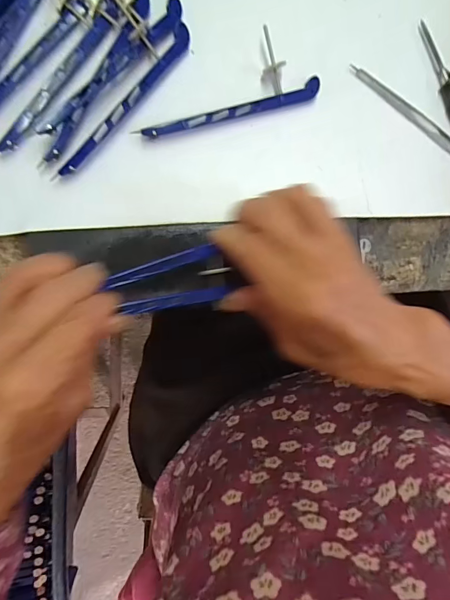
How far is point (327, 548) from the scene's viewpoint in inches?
7.04

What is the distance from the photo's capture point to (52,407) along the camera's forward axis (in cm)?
16.7

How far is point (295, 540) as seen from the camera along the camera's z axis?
18.3 cm

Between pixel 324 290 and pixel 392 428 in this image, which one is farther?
pixel 392 428

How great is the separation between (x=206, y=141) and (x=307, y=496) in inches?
8.95

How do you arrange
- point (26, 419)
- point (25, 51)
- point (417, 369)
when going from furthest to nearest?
point (25, 51) > point (417, 369) > point (26, 419)

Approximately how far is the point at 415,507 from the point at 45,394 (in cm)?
18.2

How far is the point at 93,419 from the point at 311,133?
87.1 cm

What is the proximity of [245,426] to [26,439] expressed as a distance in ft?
0.506

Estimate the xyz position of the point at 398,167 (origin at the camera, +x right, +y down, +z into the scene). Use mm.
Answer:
(123, -94, 260)

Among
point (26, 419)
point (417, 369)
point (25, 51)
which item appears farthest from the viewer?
point (25, 51)

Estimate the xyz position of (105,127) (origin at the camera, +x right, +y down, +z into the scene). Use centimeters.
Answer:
(-7.5, -10.8, 23.0)

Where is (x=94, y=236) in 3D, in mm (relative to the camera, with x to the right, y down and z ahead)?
(-82, -40, 232)

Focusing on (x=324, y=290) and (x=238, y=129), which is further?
(x=238, y=129)

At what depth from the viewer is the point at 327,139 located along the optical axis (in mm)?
251

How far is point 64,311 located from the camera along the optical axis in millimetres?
167

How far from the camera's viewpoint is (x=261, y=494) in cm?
21.9

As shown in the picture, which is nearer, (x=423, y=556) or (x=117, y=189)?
(x=423, y=556)

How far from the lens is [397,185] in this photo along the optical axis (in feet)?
0.858

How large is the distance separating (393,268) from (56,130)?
0.241 m

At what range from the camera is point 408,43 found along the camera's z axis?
258mm

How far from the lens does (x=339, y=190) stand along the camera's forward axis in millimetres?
254

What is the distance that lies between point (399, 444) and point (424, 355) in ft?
0.189
